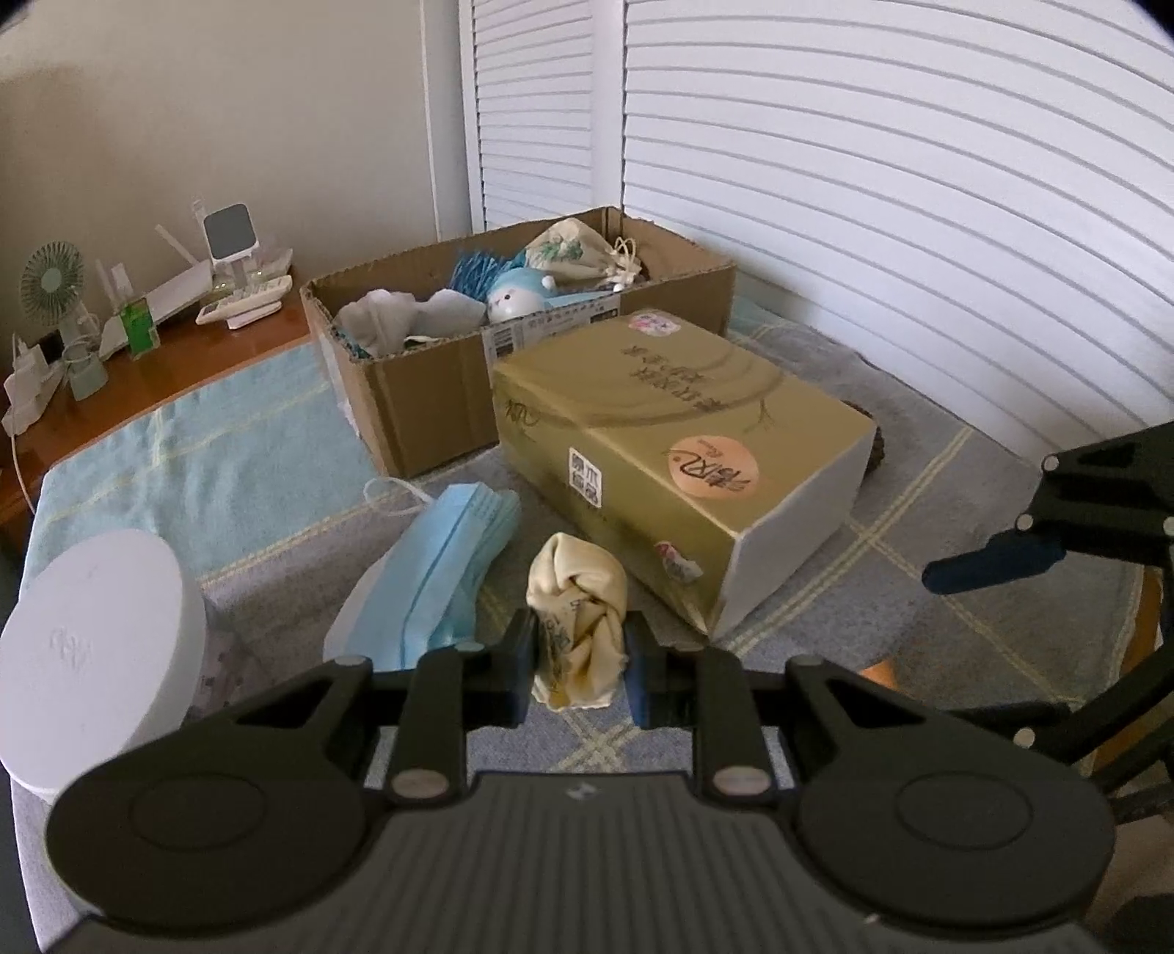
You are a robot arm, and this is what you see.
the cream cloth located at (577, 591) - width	22 mm
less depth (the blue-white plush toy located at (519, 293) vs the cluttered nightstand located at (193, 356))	The blue-white plush toy
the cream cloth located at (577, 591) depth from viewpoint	152 mm
